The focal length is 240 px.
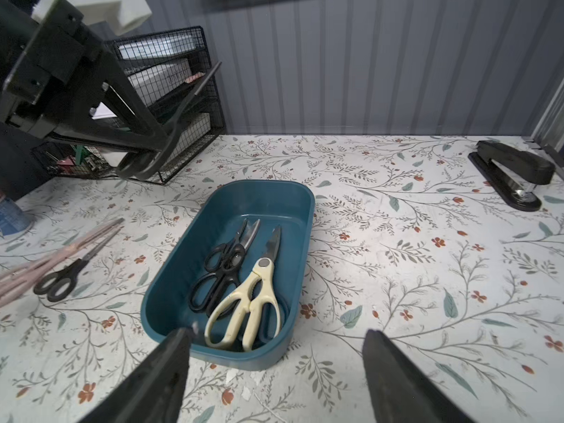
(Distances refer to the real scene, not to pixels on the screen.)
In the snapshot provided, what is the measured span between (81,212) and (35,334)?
27.9cm

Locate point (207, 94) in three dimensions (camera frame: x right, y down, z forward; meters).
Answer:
(-0.210, -0.307, 0.662)

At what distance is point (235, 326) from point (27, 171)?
2.443 feet

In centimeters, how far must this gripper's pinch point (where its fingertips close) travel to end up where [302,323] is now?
20.3

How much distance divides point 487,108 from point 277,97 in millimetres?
474

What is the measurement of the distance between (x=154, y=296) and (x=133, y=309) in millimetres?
97

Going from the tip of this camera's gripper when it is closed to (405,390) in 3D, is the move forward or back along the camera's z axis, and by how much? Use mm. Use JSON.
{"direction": "back", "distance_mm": 31}

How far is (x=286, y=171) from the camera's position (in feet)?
1.76

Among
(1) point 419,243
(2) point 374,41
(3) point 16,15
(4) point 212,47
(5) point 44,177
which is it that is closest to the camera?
(3) point 16,15

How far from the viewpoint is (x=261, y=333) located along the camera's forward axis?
0.27 metres

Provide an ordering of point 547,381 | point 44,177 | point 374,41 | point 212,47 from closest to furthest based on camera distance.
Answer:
point 547,381, point 374,41, point 212,47, point 44,177

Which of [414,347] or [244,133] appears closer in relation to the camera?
[414,347]

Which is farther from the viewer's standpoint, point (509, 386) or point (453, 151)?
point (453, 151)

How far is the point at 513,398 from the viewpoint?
21.3 centimetres

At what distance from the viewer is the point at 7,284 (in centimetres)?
37.6

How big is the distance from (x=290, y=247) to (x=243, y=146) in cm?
38.4

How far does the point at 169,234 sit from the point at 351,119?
495 mm

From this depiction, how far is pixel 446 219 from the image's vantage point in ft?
1.22

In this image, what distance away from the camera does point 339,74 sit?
0.55m

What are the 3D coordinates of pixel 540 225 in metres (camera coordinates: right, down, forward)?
(0.365, 0.018, 0.341)

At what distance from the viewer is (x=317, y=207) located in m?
0.43

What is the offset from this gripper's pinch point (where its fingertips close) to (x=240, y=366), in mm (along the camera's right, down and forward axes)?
(-38, 85, 127)

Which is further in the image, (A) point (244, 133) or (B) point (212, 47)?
(A) point (244, 133)

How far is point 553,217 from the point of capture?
1.138 ft

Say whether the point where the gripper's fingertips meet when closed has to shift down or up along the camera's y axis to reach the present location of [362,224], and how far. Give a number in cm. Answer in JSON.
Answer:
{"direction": "up", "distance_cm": 3.0}

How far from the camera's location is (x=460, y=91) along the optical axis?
507 millimetres

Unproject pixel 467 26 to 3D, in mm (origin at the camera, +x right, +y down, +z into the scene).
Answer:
(349, -324, 445)
